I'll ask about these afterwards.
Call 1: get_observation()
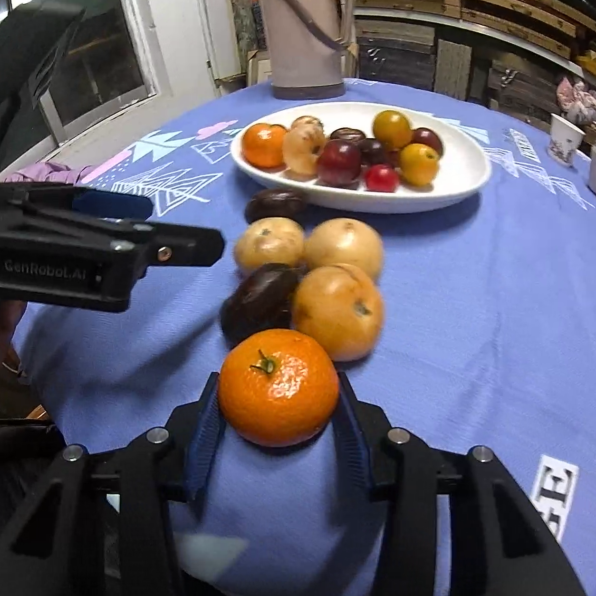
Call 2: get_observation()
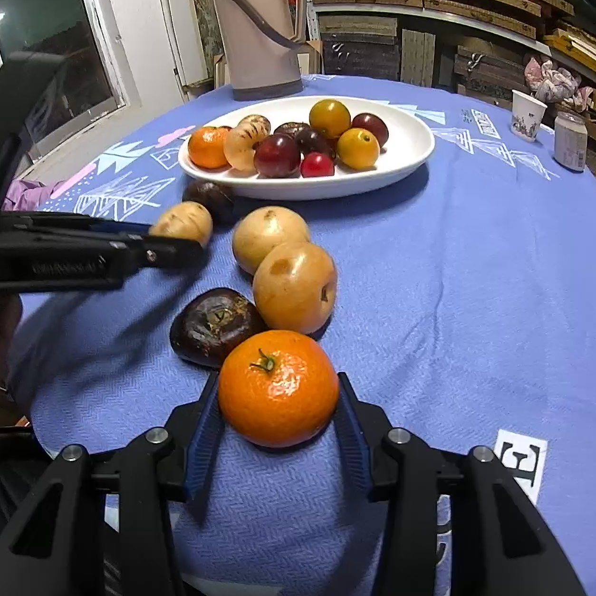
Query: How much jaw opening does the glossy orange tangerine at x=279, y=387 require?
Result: approximately 4.3 cm
